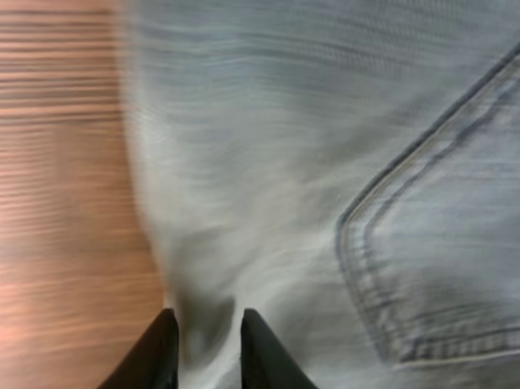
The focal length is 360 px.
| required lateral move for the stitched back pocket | Right |
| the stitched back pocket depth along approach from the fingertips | 6.4 centimetres |
